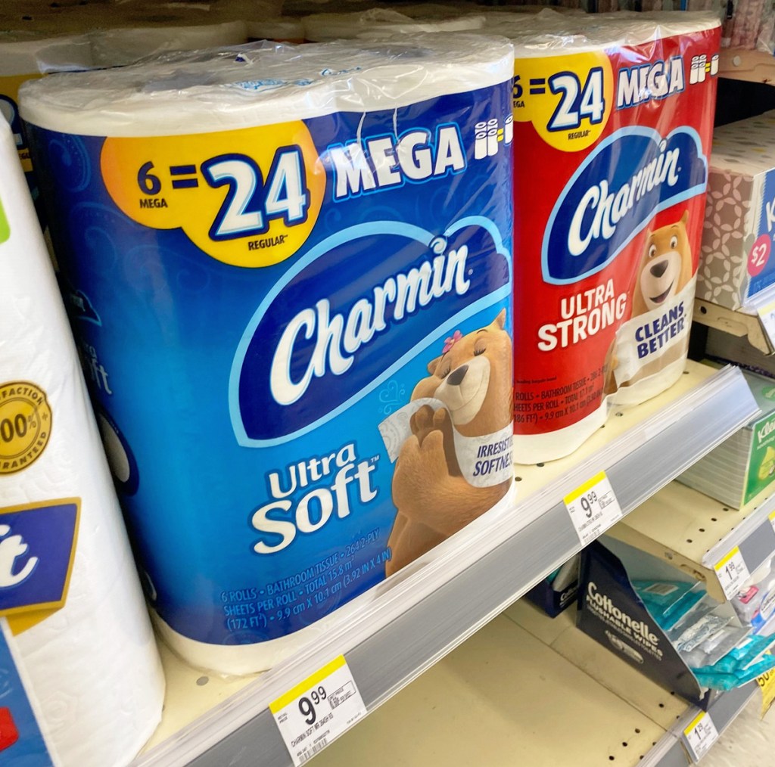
| the red charmin package seen at [607, 215] → the surface at [664, 212] length | 4 inches |
| the surface at [348, 576] → the surface at [521, 147] length | 12 inches |
| the surface at [348, 576] z-depth | 27 inches |
| distance from camera to the red charmin package seen at [607, 215] | 31 inches |
| farther of the surface at [521, 147] and the surface at [664, 212] | the surface at [664, 212] |
